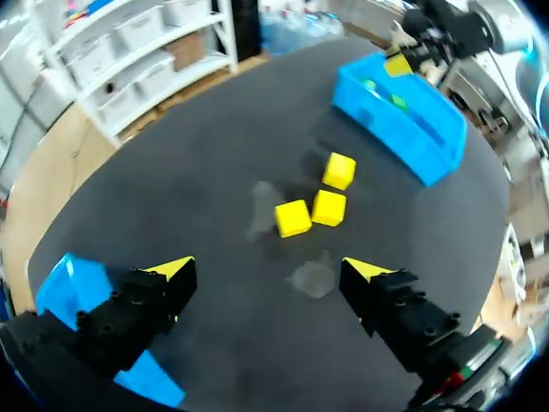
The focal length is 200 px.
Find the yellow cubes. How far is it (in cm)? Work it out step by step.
Position in the image: (294, 218)
Edge pixels: (288, 202), (297, 234)
Size in pixels = sqrt((297 - 288)**2 + (234 - 202)**2) = 33 px
True size ~ 3.5 cm
Distance = focal length * true size / size in pixels = 200 * 3.5 / 33 = 21.2 cm
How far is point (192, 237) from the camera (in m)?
0.226
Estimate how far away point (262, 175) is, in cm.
26.1
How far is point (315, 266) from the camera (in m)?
0.213
